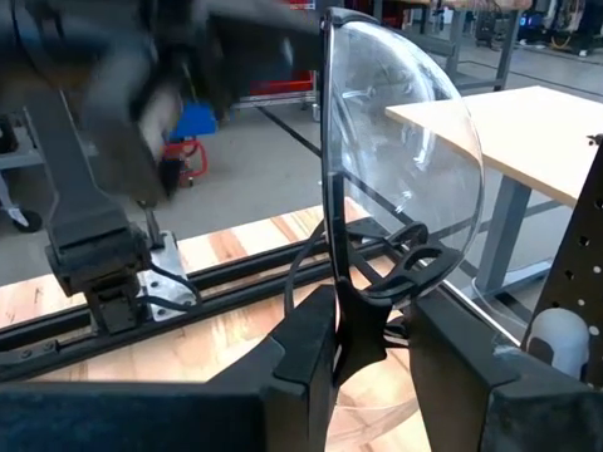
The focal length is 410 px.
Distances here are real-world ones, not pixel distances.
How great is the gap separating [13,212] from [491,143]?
2195mm

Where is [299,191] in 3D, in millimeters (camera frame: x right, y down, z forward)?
(-4, -201, 2367)

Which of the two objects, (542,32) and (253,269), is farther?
(542,32)

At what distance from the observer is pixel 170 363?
17.86 inches

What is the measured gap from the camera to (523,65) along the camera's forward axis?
412.2cm

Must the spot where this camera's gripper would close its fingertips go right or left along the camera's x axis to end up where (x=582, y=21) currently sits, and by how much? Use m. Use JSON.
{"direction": "right", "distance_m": 3.343}

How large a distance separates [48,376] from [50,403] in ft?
1.646

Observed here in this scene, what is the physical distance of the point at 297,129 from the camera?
319.5 centimetres

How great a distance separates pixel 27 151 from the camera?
2122 millimetres

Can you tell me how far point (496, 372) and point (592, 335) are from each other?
22.6 cm

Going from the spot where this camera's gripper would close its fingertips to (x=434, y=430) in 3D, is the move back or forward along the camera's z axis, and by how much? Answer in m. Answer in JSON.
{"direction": "back", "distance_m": 0.029}

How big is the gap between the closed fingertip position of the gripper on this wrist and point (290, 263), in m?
0.476

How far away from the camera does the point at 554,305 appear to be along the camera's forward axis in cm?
24.6

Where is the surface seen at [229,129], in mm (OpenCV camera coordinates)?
(-557, -754, 3232)

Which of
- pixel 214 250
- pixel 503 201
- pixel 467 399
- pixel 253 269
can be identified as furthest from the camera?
pixel 503 201

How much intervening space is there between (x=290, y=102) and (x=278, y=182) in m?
1.329

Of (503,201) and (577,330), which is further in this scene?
(503,201)

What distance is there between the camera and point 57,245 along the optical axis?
0.389m

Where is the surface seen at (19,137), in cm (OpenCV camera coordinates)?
(-152.5, -48.1, 230.7)

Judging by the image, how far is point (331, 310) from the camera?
0.281 feet

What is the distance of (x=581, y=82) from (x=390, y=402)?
434.2cm

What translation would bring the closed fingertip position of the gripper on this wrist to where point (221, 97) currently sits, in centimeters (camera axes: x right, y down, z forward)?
(-5.8, -8.3, 9.5)

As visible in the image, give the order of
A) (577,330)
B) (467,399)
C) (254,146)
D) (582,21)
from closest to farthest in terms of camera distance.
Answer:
1. (467,399)
2. (577,330)
3. (254,146)
4. (582,21)

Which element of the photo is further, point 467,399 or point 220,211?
point 220,211

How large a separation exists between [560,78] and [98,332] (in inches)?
178.17

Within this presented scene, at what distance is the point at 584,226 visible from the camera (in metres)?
0.216

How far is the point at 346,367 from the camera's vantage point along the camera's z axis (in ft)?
0.314
